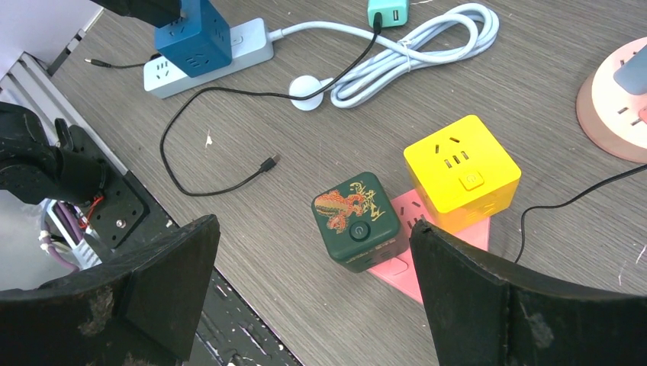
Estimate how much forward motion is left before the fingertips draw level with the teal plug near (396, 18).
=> 27.2 cm
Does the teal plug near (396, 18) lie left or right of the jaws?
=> right
